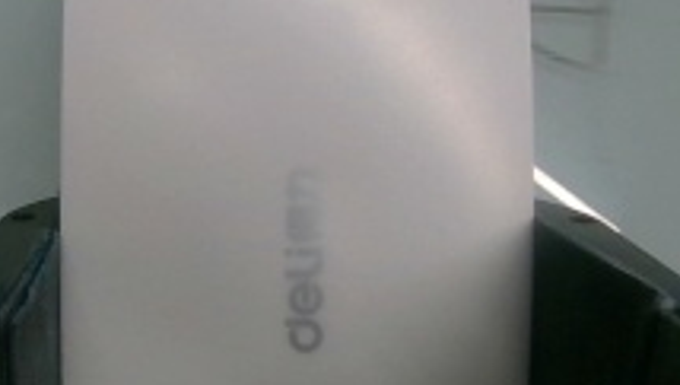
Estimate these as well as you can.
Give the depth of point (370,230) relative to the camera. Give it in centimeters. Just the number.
9
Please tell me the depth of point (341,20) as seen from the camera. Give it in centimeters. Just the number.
9
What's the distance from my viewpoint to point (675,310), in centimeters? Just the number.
8
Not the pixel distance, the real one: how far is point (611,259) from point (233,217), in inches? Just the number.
2
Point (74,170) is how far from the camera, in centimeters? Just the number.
8
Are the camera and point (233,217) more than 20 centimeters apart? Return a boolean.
False
